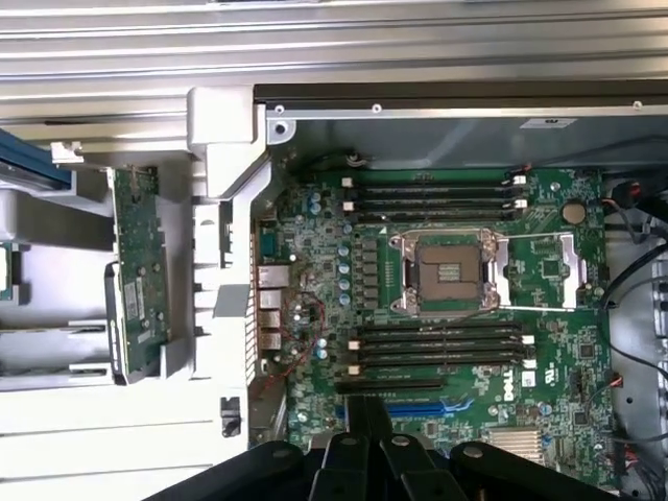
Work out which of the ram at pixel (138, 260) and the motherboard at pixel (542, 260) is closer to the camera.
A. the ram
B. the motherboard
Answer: A.
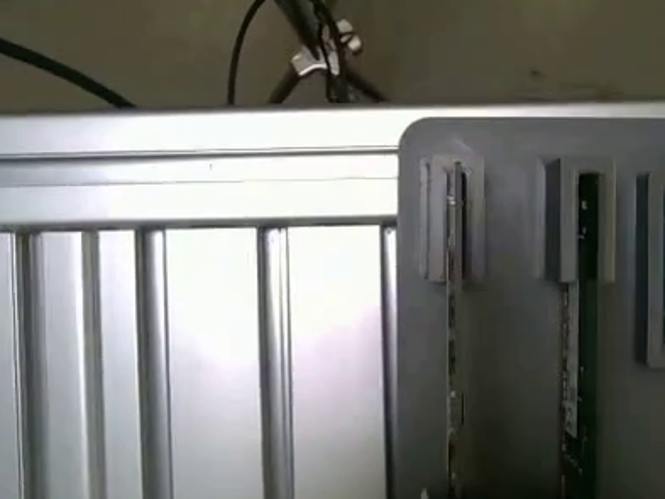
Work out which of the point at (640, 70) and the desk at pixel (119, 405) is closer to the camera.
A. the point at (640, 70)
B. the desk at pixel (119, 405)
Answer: B.
